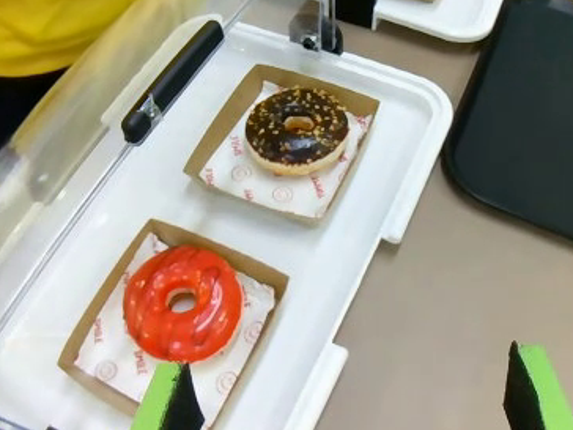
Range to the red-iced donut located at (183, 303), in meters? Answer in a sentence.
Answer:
Looking through the camera, the red-iced donut located at (183, 303) is about 0.44 m away.
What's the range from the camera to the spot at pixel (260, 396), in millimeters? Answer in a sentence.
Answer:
Looking through the camera, the spot at pixel (260, 396) is about 409 mm away.
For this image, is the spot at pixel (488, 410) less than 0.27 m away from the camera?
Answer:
no
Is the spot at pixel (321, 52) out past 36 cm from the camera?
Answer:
yes
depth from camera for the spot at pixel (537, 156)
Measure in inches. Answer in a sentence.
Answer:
The camera sees the spot at pixel (537, 156) at a depth of 20 in.
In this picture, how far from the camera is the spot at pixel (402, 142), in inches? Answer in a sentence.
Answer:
Relative to the camera, the spot at pixel (402, 142) sits at a depth of 20 in.
